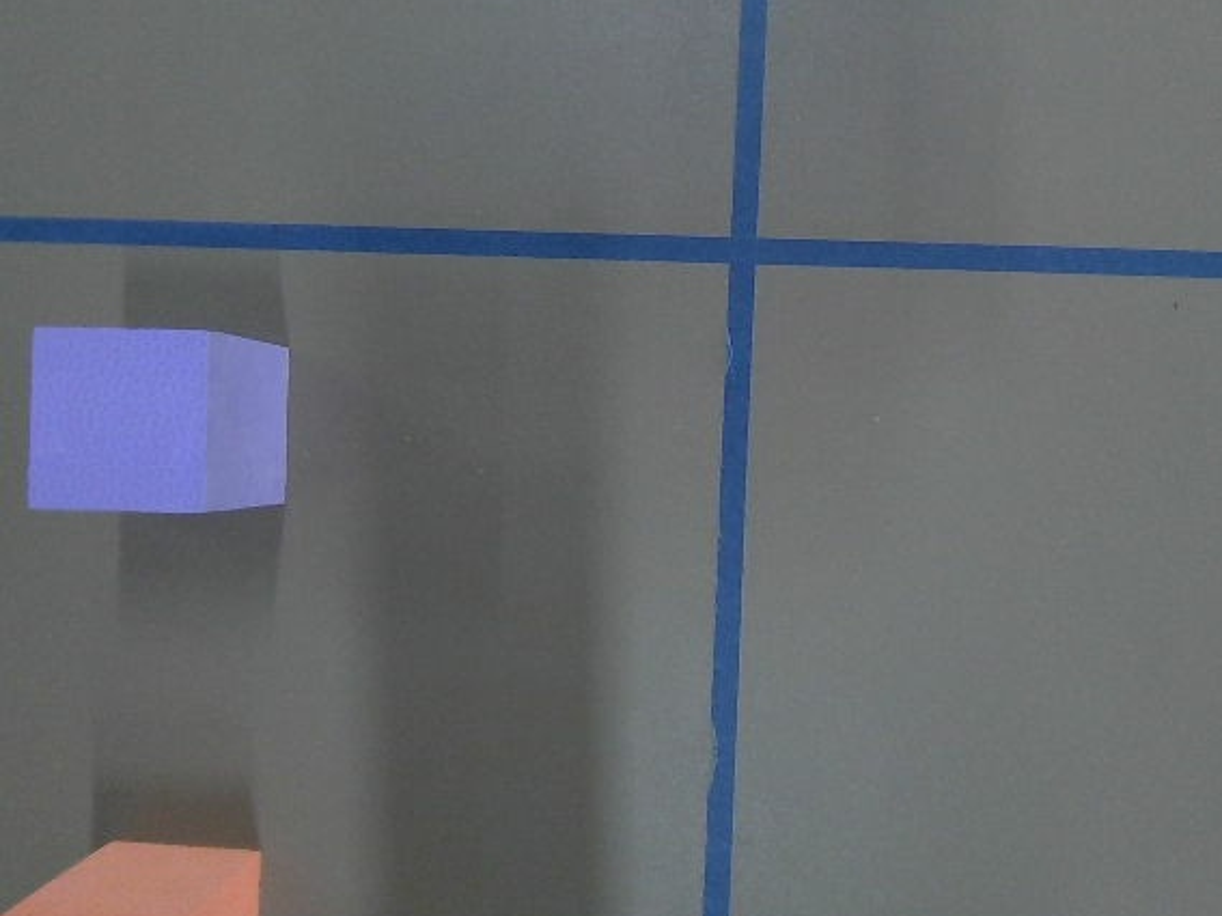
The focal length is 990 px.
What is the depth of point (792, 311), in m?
0.382
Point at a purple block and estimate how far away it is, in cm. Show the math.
Position in the image: (156, 421)
Edges: (156, 512), (161, 331)
Apparent size = √((161 − 156)² + (512 − 331)²) = 181 px
Physical size ≈ 6.0 cm
Depth = focal length × physical size / apparent size = 990 × 6.0 / 181 = 32.8 cm
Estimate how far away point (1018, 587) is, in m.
0.380
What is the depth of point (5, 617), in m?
0.392
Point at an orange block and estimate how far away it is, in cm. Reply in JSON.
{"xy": [136, 895], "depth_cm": 34.9}
